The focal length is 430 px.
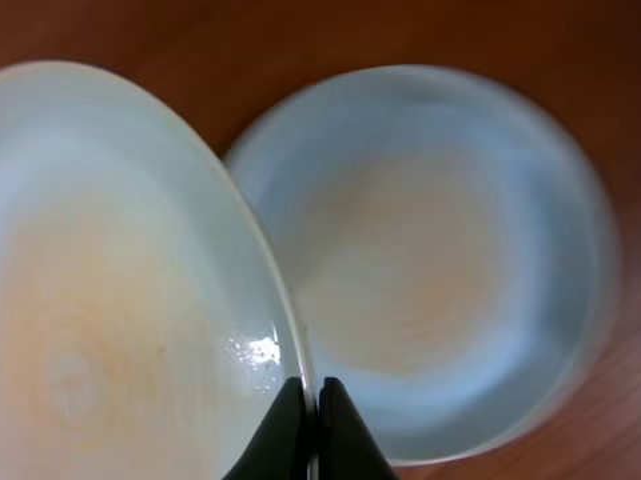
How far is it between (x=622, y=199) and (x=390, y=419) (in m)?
0.156

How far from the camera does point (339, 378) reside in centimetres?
21.4

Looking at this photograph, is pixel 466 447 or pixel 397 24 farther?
pixel 397 24

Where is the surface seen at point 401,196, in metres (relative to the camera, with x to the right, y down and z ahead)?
(0.041, -0.022, 0.220)

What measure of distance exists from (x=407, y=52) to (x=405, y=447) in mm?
202

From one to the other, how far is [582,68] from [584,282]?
4.28 inches

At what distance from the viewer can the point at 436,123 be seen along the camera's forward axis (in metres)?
0.222

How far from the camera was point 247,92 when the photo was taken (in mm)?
239

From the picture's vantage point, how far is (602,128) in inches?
8.55

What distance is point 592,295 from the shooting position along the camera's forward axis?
0.209m

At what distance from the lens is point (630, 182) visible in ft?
0.698

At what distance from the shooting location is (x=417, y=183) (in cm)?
22.0

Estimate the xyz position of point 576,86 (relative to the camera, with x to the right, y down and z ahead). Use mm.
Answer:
(130, -79, 221)

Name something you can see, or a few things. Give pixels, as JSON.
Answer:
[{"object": "pale plate", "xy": [76, 294]}]

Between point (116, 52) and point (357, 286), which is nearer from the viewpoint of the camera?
point (357, 286)

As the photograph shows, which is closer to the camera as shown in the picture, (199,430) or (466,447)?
(199,430)

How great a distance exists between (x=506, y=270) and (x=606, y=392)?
7.2 cm

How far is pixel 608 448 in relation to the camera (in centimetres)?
20.0
